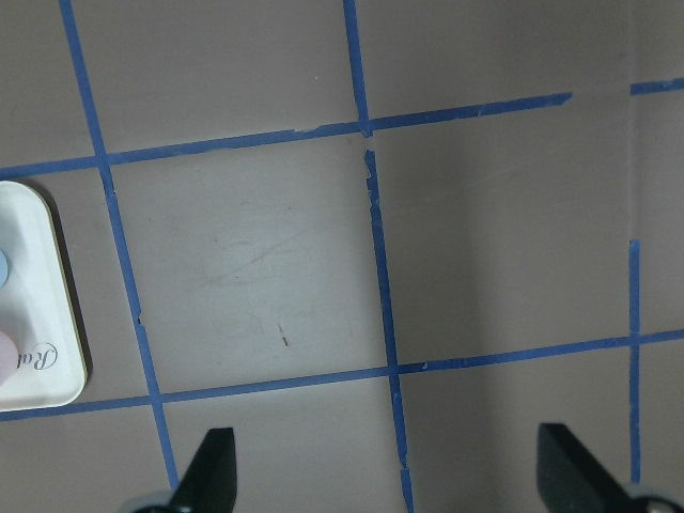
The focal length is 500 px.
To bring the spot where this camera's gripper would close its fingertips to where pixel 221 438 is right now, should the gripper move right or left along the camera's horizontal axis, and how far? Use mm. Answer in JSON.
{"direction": "left", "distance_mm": 46}

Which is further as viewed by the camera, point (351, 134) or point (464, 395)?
point (464, 395)

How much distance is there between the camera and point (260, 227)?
46.2 centimetres

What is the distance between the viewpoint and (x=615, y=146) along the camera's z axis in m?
0.448

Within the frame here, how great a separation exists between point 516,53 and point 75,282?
1.494ft

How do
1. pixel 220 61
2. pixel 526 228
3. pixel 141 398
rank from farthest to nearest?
pixel 141 398, pixel 526 228, pixel 220 61

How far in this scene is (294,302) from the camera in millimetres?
479

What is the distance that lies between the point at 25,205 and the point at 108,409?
21.5 cm

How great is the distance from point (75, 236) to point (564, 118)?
461mm

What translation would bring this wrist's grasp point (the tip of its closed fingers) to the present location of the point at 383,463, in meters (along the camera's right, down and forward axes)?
(0.027, 0.157, 0.357)

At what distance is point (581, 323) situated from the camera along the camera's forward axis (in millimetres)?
485

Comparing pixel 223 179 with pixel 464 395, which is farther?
pixel 464 395

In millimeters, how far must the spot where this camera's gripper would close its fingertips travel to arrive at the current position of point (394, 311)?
323

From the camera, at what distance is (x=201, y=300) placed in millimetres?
478

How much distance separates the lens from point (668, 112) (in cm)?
44.2

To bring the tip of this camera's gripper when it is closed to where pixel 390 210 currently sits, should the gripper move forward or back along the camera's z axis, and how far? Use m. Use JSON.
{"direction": "forward", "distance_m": 0.299}

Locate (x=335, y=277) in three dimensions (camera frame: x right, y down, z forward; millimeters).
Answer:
(-9, 18, 473)

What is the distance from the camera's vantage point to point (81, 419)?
504mm

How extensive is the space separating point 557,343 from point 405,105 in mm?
275

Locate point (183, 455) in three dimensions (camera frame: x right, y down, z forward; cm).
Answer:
(-16.8, 20.5, 51.5)

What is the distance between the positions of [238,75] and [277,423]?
338mm

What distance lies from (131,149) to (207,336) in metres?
0.188

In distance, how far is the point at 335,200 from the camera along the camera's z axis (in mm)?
457

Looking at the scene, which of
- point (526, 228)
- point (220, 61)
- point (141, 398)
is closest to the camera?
point (220, 61)

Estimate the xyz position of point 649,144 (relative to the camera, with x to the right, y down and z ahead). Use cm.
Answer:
(27.6, -10.3, 44.8)

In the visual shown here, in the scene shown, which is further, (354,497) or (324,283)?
(354,497)

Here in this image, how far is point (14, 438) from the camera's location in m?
0.508
